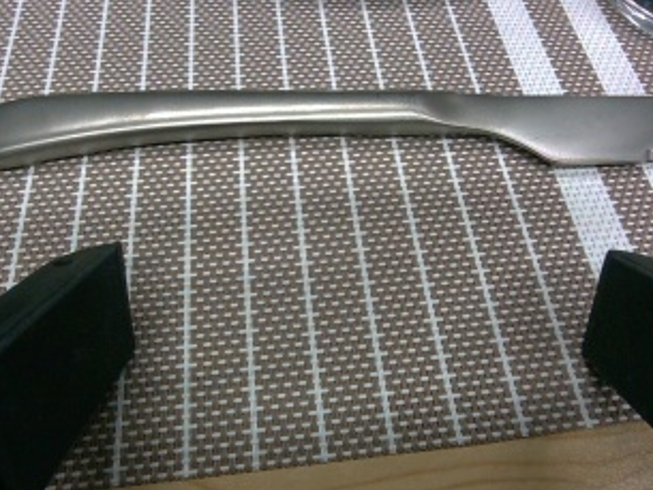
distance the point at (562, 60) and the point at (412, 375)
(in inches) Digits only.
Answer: 4.0
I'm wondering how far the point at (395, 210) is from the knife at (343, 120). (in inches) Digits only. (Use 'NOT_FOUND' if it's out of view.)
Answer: 1.0
